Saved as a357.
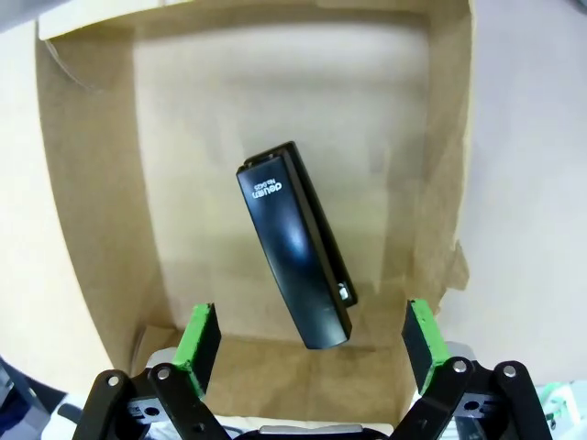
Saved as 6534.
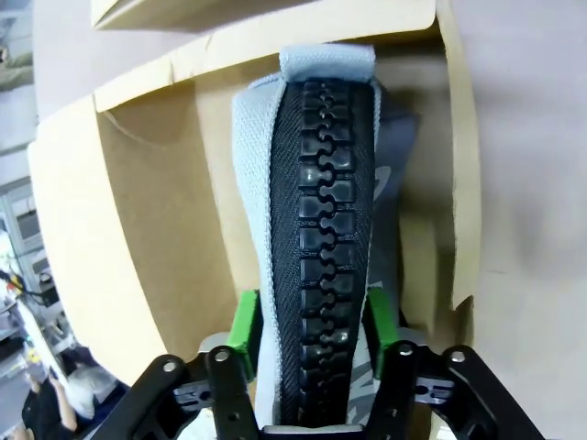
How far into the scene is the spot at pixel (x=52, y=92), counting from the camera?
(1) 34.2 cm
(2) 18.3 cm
1
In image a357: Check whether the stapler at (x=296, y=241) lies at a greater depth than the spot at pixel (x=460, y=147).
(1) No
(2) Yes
2
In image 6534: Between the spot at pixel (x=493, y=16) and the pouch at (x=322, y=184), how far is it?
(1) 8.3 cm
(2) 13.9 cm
2
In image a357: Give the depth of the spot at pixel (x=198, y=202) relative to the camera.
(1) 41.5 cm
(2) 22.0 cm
2
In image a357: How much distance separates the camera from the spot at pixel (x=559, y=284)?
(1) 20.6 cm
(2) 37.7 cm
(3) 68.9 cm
1
